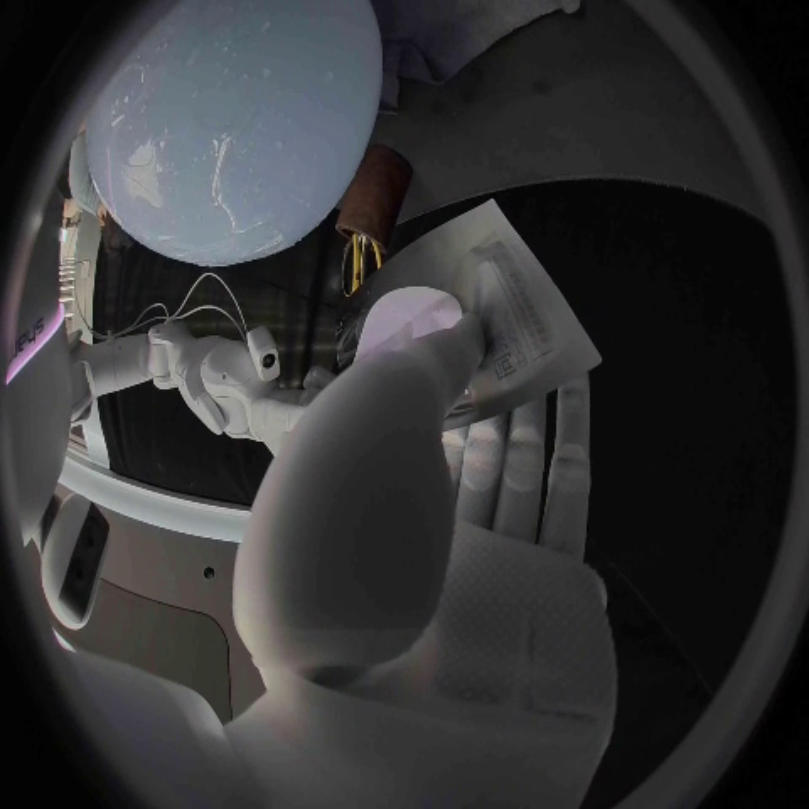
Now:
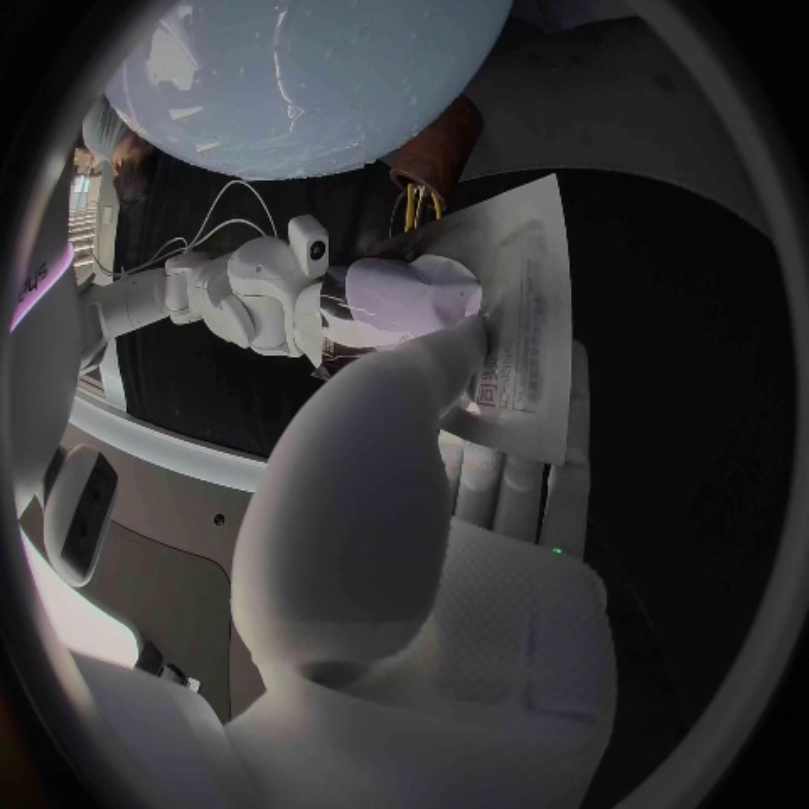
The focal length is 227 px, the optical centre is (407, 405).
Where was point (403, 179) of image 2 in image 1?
[348, 232]
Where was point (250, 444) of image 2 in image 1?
[234, 493]
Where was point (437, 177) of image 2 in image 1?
[373, 228]
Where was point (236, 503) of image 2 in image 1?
[225, 554]
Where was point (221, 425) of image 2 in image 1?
[205, 477]
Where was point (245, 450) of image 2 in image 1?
[230, 501]
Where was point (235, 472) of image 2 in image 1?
[222, 524]
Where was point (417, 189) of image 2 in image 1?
[360, 240]
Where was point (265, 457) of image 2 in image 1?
[249, 505]
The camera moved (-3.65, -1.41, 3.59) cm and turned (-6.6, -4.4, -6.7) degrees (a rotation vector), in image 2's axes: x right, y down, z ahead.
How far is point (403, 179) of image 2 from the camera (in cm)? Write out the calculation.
In image 1: (348, 232)
Lens distortion: too large to triangulate
Estimated depth ~ 25.5 cm
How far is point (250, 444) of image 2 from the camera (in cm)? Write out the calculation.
In image 1: (234, 493)
Lens distortion: too large to triangulate
Estimated depth ~ 133.0 cm
